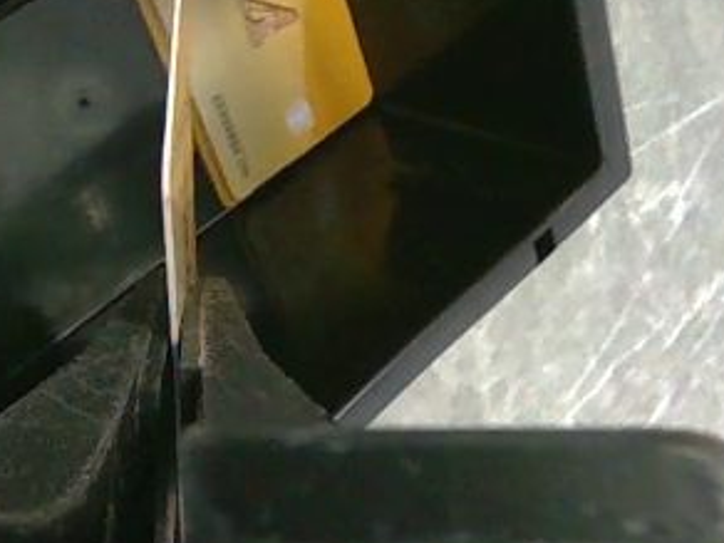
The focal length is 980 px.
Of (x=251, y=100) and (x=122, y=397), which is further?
(x=251, y=100)

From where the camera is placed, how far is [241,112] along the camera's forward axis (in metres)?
0.249

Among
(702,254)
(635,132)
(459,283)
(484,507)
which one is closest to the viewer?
(484,507)

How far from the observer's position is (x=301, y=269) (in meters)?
0.233

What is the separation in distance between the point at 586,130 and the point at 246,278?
87mm

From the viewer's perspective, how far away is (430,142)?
0.852 feet

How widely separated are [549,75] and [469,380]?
0.524 ft

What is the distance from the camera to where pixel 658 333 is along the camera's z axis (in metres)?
0.456

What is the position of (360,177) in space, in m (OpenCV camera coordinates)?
(-0.001, -0.025, 0.256)

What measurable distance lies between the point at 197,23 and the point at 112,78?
0.025m

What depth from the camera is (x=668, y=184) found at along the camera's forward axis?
0.424 metres

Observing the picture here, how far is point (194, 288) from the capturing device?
13.5cm

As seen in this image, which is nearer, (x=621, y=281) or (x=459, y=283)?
(x=459, y=283)

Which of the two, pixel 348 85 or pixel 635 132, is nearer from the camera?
pixel 348 85

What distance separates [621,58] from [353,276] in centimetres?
19.1

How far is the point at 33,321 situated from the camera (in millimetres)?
227

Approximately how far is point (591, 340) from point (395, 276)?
0.214 m

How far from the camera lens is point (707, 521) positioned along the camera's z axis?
0.114 feet

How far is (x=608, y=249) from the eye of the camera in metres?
0.405

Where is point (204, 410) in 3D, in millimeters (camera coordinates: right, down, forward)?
(-15, 13, 91)

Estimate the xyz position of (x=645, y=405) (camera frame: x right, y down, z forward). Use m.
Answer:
(0.126, 0.059, 0.470)

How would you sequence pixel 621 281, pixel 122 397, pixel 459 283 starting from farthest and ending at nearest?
pixel 621 281 → pixel 459 283 → pixel 122 397

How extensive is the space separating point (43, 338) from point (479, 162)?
0.379 feet
